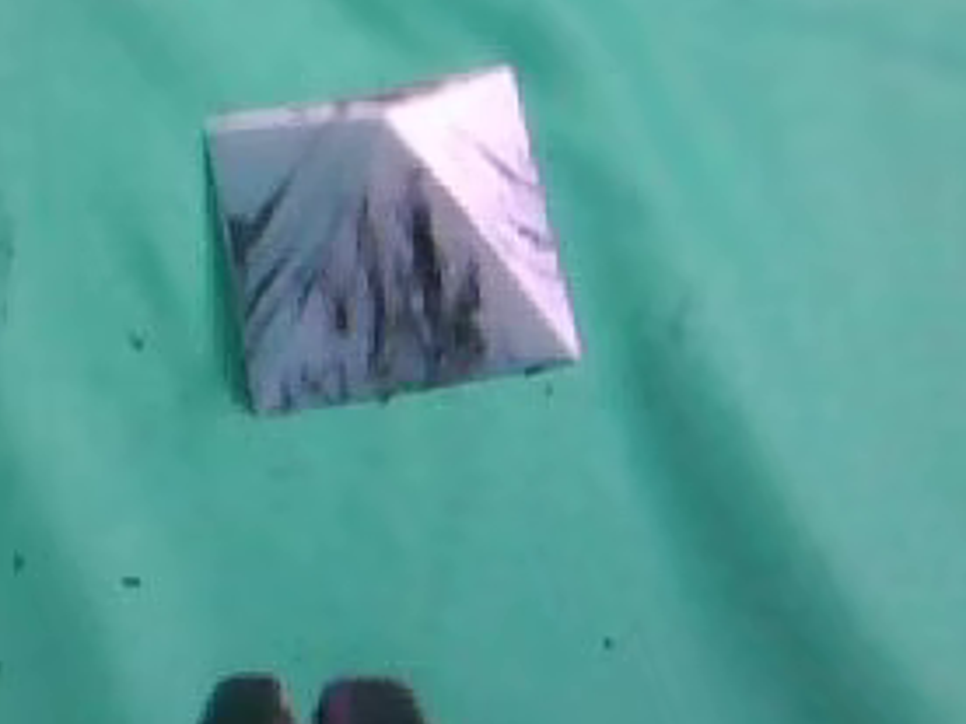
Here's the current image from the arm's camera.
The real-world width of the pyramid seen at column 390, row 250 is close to 2.4 inches.
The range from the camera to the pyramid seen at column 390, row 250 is 12.6 inches.
